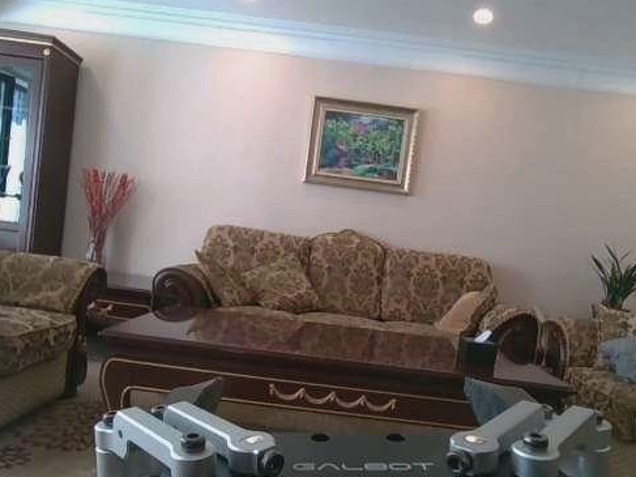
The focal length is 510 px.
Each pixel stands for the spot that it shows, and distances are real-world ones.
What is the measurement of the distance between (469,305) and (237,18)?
266.9 centimetres

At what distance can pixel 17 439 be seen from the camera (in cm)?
193.4

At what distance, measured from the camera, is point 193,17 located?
153.97 inches

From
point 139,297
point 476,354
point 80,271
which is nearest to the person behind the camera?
point 476,354

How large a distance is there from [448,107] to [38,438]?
10.946 feet

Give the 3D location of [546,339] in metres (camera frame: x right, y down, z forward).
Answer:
(1.284, 0.566, 2.827)

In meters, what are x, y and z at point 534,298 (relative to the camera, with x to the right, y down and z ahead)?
(1.628, 0.453, 3.800)

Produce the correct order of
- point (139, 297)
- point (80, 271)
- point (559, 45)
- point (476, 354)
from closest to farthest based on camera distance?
point (476, 354) → point (80, 271) → point (139, 297) → point (559, 45)

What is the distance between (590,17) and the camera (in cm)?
334.0

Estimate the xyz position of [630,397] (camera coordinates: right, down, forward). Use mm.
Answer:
(1260, 643, 2003)

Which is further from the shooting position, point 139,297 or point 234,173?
point 234,173

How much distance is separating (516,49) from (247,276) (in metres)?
2.593

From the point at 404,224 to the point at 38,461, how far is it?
9.248ft

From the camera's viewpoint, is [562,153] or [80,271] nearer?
[80,271]

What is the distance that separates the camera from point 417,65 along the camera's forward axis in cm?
389.5

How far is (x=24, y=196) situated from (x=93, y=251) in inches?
22.53

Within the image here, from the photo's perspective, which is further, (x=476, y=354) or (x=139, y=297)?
(x=139, y=297)

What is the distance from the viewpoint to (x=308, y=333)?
87.62 inches

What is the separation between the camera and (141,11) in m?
3.925

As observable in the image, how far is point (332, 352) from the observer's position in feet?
6.176

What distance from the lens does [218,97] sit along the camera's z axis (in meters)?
3.908

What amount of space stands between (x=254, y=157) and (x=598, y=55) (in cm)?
265.2

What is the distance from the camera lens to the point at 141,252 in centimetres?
390.7
